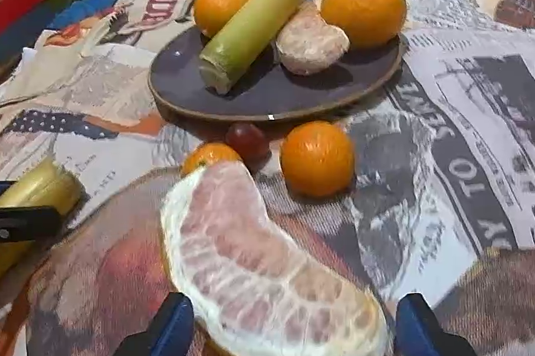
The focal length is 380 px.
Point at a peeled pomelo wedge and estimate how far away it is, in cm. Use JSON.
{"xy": [267, 280], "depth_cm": 13.2}
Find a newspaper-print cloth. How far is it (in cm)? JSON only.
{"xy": [515, 147], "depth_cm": 19.5}
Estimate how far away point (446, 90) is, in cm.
23.3
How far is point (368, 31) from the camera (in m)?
0.238
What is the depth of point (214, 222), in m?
0.148
